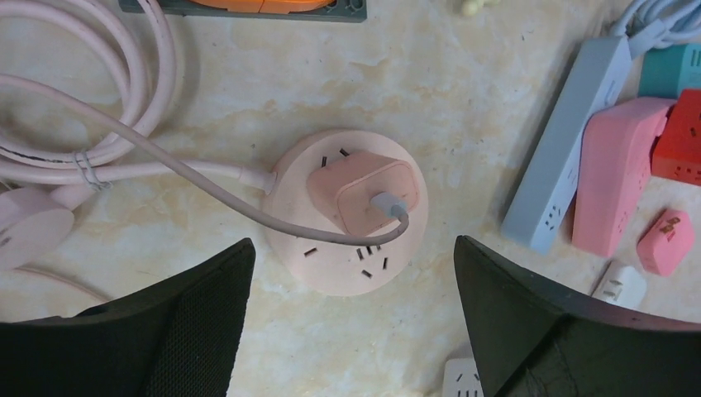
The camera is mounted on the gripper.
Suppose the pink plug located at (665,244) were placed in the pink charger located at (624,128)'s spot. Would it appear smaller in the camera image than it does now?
No.
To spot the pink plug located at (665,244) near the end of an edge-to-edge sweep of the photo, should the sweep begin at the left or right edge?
Left.
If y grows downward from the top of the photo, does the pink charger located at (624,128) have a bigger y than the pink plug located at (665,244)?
No.
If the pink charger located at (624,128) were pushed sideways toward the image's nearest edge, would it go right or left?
Right.
